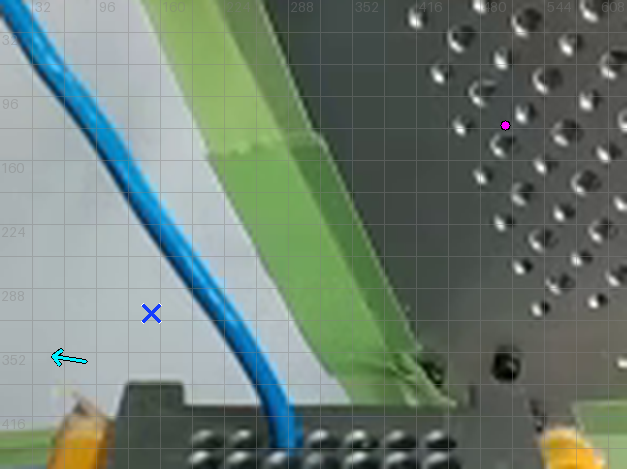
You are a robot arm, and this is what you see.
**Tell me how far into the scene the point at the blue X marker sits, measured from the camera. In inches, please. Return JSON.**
{"value_in": 19.8}

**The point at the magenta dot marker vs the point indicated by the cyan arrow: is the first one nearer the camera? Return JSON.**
{"value": true}

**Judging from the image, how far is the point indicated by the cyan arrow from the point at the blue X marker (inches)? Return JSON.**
{"value_in": 2.4}

